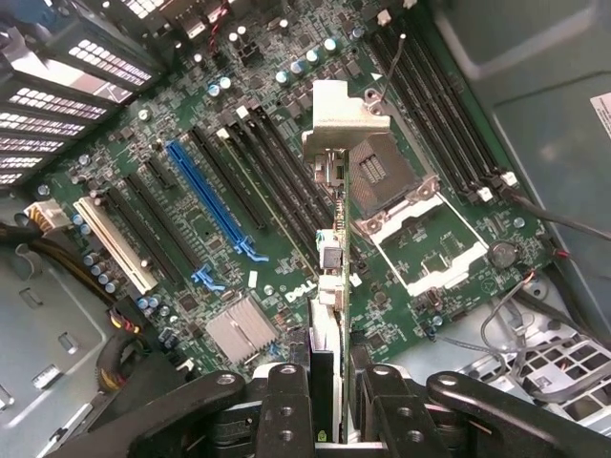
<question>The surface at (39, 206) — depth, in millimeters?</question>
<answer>about 272mm</answer>
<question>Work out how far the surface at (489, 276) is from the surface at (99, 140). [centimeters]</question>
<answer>about 32.5cm</answer>
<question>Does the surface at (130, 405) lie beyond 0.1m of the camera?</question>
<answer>yes</answer>
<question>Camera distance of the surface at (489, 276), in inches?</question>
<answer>about 11.9in</answer>
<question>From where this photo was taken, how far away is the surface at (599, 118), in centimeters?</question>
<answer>about 18.6cm</answer>
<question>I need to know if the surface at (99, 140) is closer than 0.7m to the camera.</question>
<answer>yes</answer>
